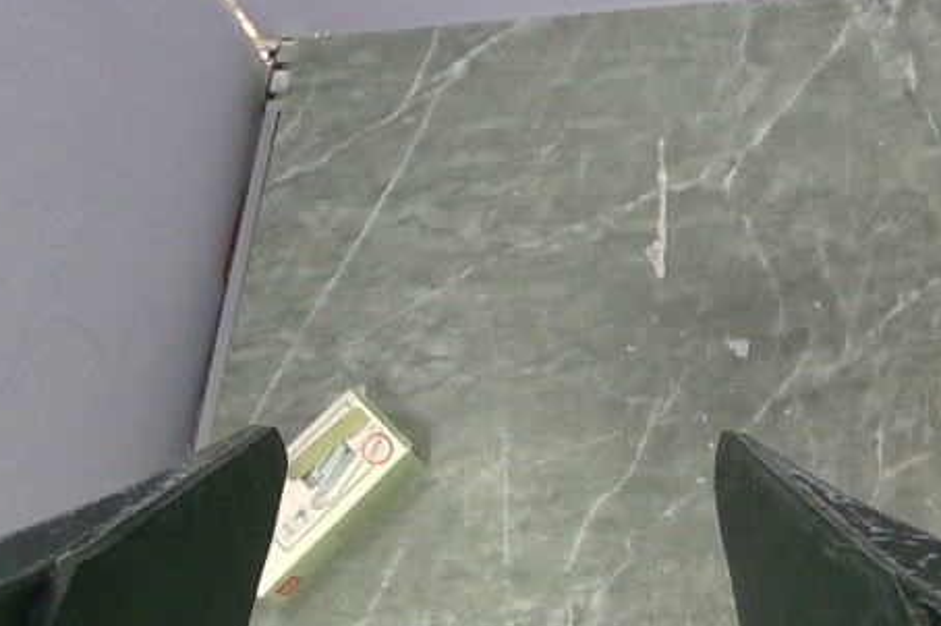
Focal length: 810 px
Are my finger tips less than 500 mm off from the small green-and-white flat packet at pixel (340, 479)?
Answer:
Yes
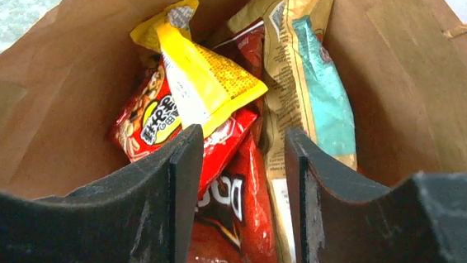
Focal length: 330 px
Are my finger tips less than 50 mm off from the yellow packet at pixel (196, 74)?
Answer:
No
